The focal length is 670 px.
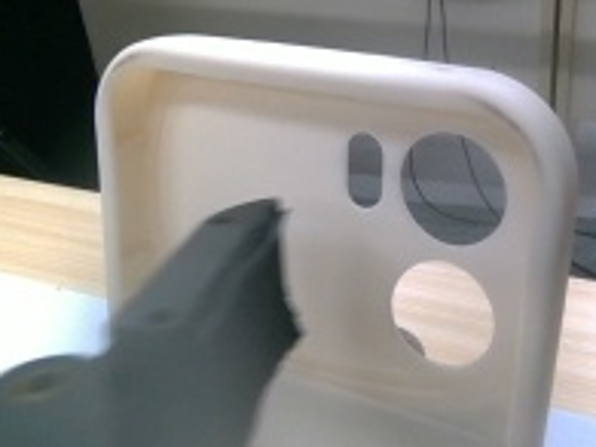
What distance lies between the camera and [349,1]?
1.368m

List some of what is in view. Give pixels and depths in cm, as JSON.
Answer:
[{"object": "cream phone case", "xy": [337, 295], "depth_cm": 11.7}]

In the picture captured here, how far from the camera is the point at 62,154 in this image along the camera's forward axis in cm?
150.6

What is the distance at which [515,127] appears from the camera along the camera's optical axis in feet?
0.284

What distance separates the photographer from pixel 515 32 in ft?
4.089

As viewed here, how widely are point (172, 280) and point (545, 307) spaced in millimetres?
54

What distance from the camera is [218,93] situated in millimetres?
116

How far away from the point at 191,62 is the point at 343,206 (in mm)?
34

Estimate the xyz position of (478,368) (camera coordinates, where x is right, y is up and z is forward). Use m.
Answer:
(0.029, -0.024, 0.106)

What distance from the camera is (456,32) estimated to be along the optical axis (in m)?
1.297

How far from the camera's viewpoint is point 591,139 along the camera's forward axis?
1389 mm

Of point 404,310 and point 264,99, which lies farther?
point 404,310

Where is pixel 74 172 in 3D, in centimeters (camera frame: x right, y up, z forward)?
(-46.0, 10.9, 152.5)

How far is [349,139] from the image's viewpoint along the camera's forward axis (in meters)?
0.109

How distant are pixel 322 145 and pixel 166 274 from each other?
1.53 inches

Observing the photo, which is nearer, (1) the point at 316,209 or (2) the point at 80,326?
(1) the point at 316,209

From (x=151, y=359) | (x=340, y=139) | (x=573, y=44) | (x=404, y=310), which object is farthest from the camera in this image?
(x=573, y=44)

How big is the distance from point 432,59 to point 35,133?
0.840m
